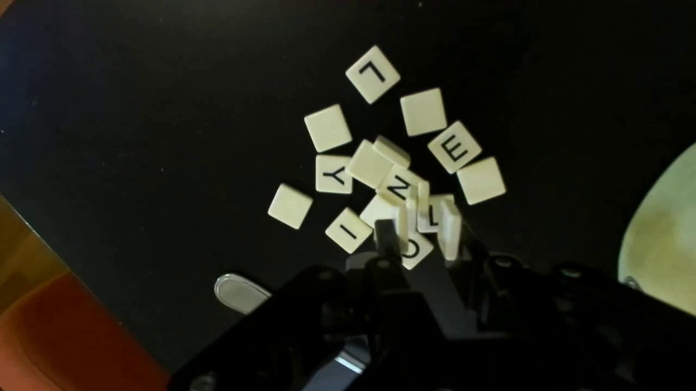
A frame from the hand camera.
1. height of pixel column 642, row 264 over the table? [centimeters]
~1.7 cm
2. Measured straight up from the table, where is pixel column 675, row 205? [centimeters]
~2.0 cm
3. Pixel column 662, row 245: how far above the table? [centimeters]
~2.5 cm
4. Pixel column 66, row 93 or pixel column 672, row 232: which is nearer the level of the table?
pixel column 66, row 93
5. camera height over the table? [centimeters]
~19.4 cm
